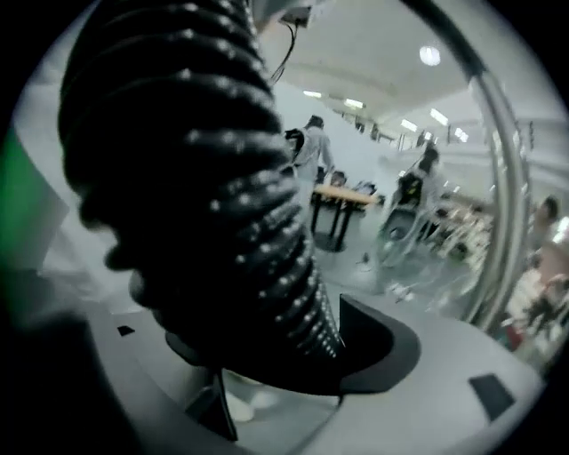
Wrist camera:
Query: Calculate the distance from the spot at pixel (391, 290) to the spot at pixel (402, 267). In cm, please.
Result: Estimated: 68.3 cm.
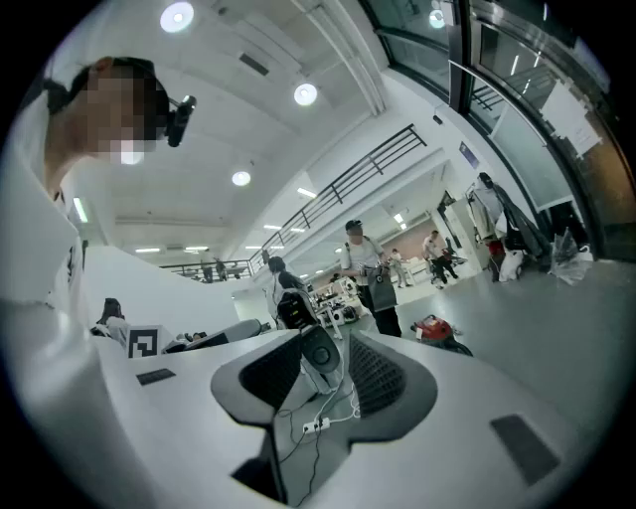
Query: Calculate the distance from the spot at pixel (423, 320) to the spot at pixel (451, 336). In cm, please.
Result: Estimated: 27.7 cm.
